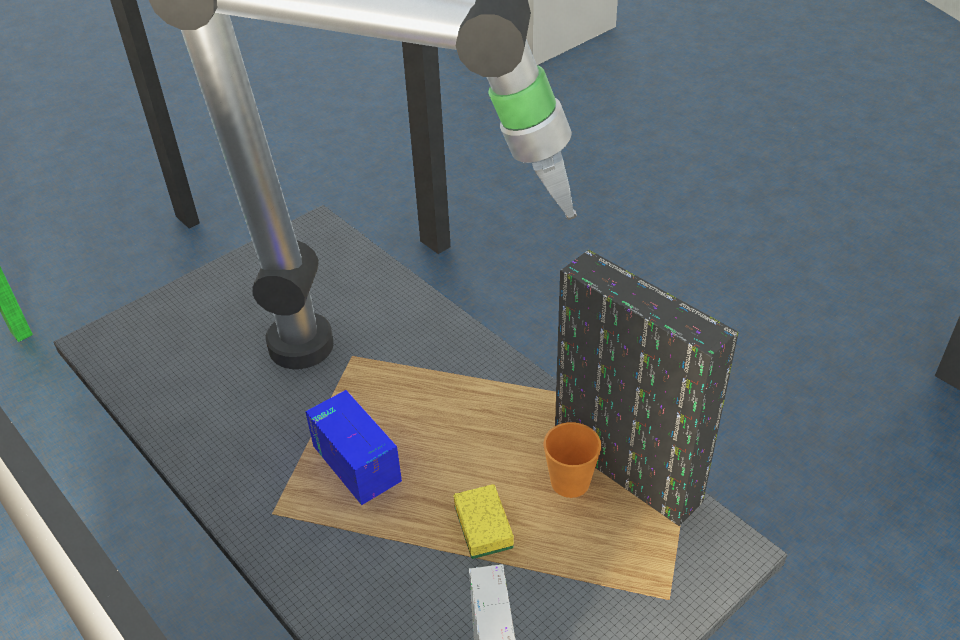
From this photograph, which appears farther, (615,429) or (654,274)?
(654,274)

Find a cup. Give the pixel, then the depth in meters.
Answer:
[571, 451], 1.333 meters

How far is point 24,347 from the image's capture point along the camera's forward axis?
2778 mm

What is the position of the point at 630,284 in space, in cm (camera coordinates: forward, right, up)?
(115.1, 17.6, 4.2)

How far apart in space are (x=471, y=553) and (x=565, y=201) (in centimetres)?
46.4

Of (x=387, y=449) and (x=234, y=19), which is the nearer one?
(x=387, y=449)

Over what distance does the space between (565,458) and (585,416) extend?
7.6 centimetres

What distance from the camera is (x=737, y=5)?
417.2 centimetres

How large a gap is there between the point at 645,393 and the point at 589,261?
17.2 cm

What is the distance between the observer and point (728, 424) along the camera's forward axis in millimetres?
2493

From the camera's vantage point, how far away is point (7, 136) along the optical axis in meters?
3.592

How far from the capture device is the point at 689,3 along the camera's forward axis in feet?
13.777

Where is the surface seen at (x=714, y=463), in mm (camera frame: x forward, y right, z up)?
(2405, 574, -351)

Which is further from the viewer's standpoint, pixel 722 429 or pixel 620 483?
pixel 722 429

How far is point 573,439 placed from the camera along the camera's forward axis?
4.331 ft

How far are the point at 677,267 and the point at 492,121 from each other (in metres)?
1.001

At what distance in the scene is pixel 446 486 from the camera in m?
1.336

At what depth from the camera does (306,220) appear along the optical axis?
1.782 metres

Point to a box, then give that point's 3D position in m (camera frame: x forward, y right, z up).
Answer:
(354,446), at (1.294, -0.165, -0.167)
